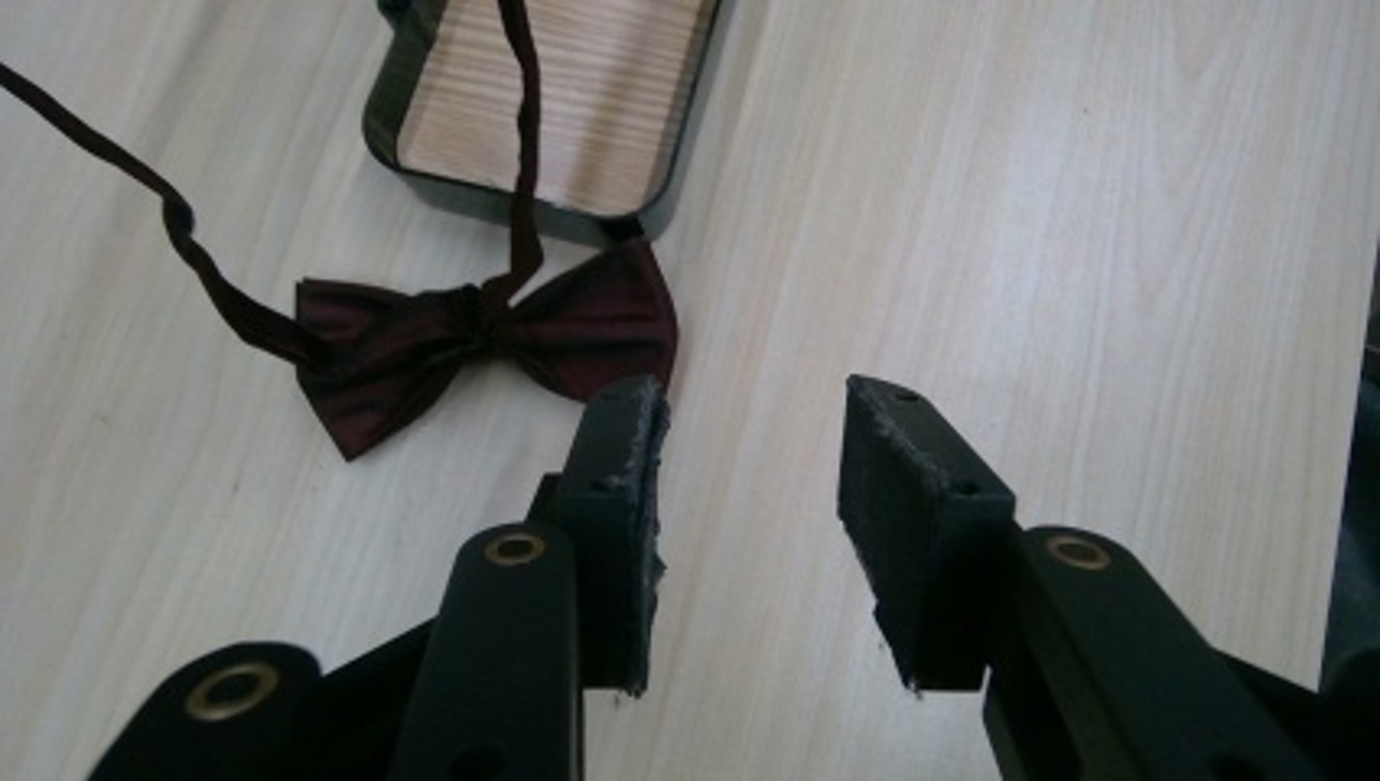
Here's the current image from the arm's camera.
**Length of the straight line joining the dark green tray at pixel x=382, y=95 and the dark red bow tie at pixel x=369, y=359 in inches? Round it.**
Approx. 4 inches

